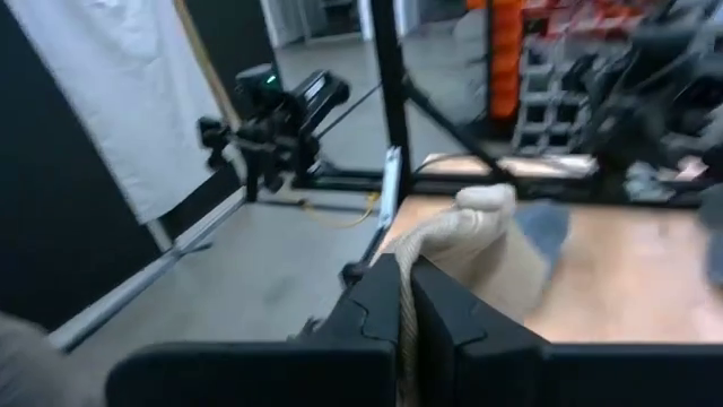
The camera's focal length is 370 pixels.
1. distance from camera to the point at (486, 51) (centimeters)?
Approx. 243.8 centimeters
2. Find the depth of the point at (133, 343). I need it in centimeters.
Approx. 172.6 centimeters
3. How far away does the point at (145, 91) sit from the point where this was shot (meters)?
Approx. 1.974 meters
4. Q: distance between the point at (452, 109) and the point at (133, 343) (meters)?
Approx. 2.804 meters
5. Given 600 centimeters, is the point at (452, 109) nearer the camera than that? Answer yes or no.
Yes
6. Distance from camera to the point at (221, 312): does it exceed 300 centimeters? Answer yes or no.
No
